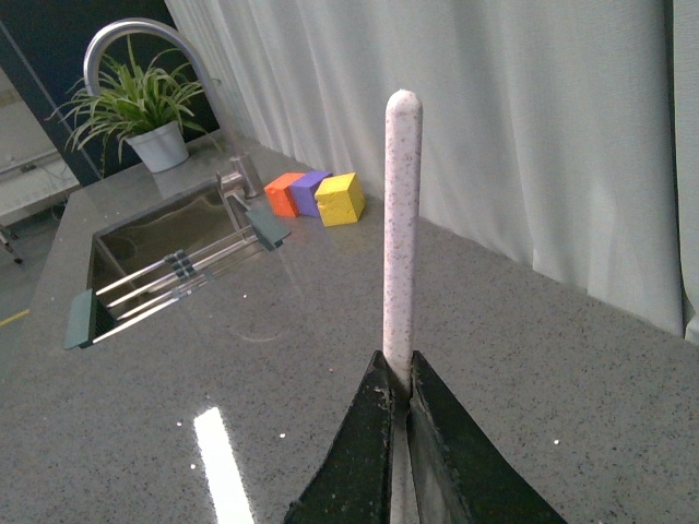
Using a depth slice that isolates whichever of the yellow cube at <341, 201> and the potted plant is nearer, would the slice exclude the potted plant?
yes
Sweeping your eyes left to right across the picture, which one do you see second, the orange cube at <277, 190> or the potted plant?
the orange cube
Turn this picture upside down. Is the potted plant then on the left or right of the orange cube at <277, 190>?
right
